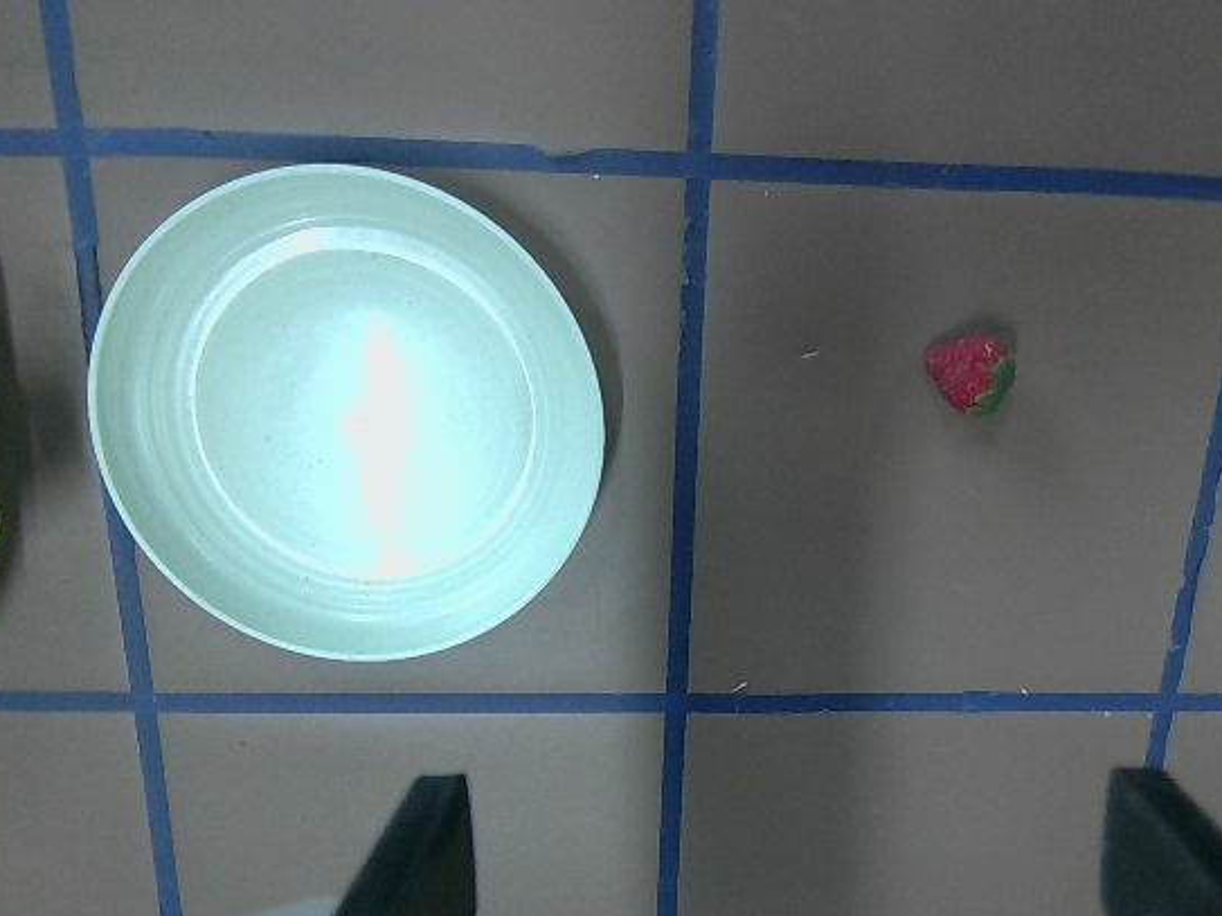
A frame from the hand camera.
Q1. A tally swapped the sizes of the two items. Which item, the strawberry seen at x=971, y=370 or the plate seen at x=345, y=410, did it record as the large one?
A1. the strawberry

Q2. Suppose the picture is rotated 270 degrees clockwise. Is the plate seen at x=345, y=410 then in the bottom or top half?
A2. bottom

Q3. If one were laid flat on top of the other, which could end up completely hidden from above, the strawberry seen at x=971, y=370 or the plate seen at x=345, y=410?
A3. the strawberry

